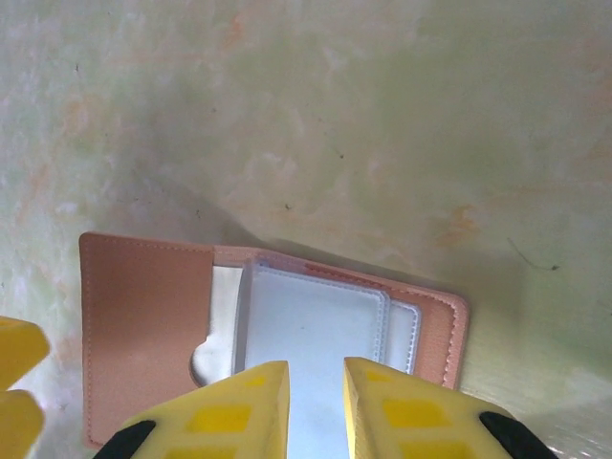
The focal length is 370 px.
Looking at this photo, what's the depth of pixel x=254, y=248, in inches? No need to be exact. 6 in
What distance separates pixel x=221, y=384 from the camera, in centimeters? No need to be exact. 8 cm
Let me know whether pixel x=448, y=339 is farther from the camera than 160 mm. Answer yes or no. No
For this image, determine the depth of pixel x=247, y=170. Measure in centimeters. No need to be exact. 16 cm
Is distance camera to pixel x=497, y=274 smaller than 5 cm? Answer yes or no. No
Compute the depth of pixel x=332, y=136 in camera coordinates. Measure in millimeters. 135 mm
